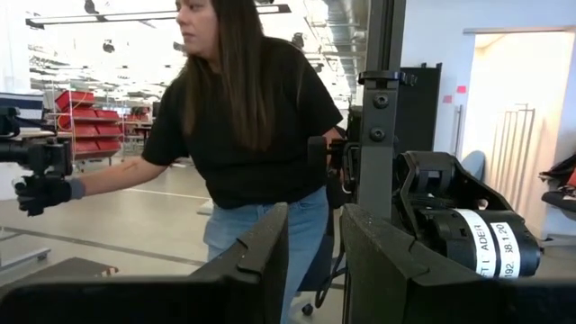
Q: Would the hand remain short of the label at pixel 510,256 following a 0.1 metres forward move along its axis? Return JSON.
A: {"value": false}
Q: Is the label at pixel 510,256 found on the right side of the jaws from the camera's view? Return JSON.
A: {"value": true}
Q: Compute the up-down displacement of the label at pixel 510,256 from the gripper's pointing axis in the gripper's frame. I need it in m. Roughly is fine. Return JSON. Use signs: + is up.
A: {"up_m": -0.06}
